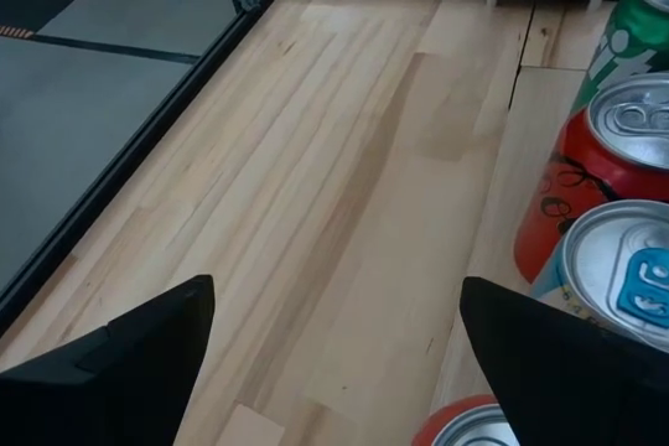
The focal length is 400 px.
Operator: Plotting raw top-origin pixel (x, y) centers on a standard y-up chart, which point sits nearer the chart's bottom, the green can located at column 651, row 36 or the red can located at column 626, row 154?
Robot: the green can
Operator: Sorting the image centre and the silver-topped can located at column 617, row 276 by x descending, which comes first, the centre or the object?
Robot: the object
